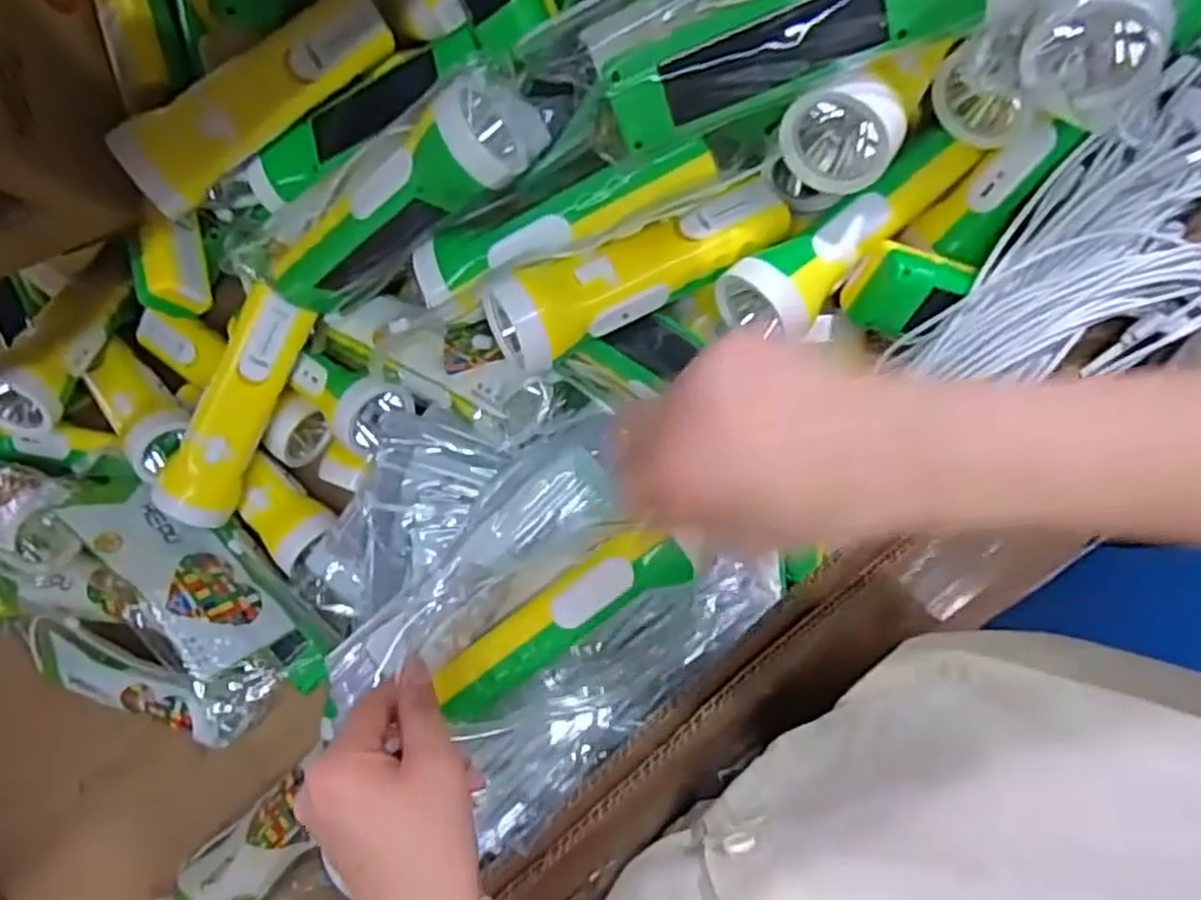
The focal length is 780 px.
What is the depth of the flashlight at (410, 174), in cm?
43.6
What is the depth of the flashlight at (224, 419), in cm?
51.9
